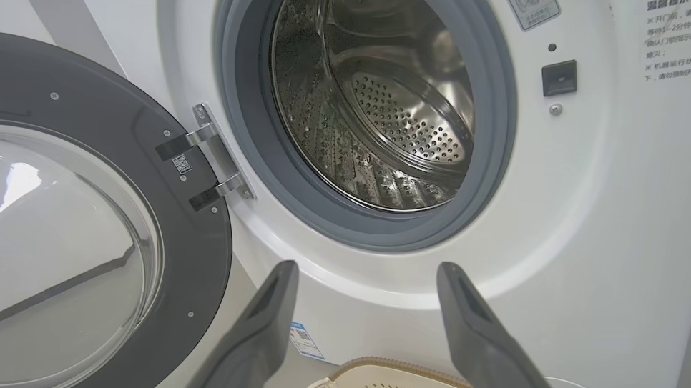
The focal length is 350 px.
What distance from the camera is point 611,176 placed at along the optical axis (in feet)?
0.776

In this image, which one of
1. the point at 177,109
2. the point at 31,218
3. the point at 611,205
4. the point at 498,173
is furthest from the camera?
the point at 177,109

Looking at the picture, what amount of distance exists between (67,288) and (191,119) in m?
0.242

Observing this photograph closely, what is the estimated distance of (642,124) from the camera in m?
0.213

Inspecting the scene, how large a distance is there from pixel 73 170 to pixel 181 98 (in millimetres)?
145

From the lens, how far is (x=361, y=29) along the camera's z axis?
23.90 inches

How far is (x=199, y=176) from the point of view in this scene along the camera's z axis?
446mm

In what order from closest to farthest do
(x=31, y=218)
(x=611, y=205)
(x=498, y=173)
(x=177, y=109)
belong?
1. (x=611, y=205)
2. (x=498, y=173)
3. (x=31, y=218)
4. (x=177, y=109)

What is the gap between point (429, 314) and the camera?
413mm

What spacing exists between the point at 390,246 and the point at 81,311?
36.9 cm

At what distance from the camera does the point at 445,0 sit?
0.249 metres

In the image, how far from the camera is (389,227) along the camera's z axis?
428 mm

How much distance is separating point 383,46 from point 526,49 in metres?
0.405

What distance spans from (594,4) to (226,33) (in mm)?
314

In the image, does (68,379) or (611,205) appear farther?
(68,379)

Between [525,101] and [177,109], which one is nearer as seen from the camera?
[525,101]

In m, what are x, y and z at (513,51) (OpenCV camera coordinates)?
(0.117, -0.099, 0.247)

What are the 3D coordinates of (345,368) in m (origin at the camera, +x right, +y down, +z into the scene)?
(-0.001, 0.237, 0.467)

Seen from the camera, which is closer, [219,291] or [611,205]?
[611,205]

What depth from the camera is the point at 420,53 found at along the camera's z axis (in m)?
0.593

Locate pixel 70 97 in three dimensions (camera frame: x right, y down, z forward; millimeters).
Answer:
(-279, -98, 364)

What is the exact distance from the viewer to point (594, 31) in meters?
0.213

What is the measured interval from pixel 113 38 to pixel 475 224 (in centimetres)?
47.2
